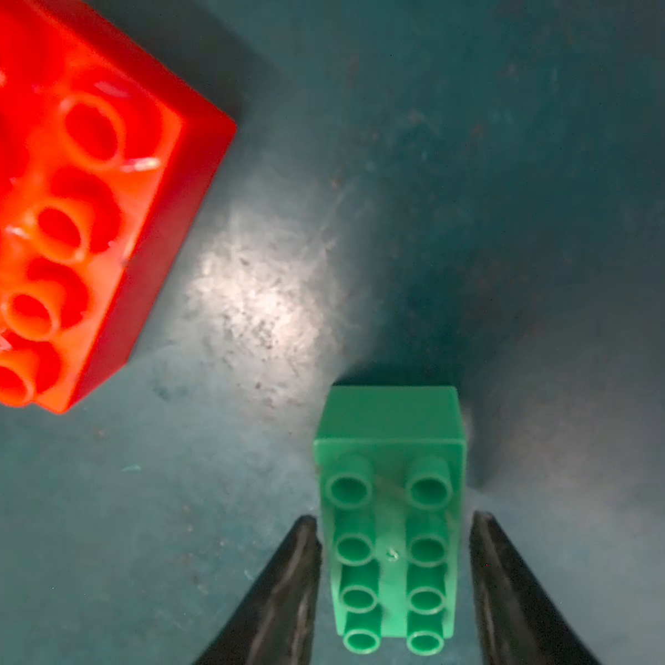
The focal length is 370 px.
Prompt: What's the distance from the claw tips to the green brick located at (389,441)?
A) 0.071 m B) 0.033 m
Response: B

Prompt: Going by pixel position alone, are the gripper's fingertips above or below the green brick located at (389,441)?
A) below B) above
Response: A

